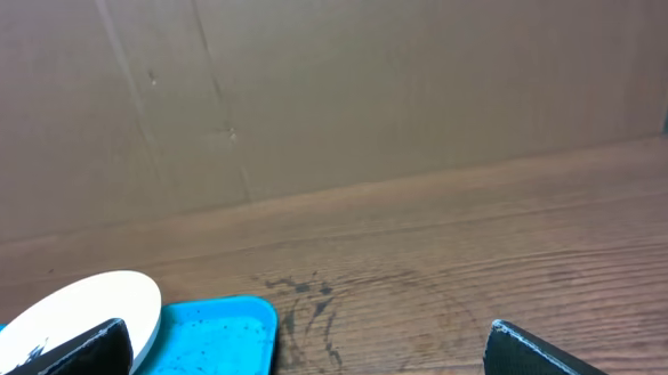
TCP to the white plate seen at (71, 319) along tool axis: 9.6 in
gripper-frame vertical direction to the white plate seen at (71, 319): down
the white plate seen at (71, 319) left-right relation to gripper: left
